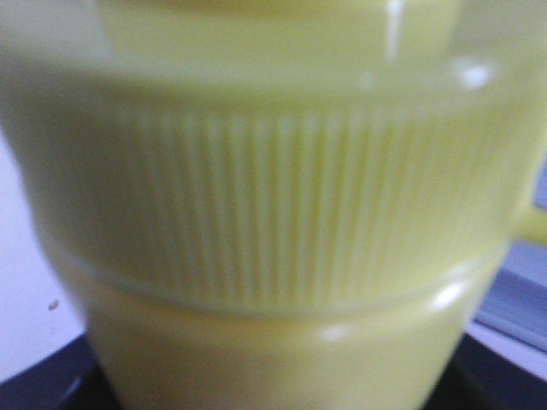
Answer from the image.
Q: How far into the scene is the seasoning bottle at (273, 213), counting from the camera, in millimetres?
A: About 73 millimetres.
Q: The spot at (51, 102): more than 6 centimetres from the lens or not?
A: Yep.
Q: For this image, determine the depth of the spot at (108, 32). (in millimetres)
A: It's about 111 millimetres away.
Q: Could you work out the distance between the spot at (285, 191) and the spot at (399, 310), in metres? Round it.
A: 0.03 metres or so.
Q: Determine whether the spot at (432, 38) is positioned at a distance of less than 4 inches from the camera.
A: Nope.
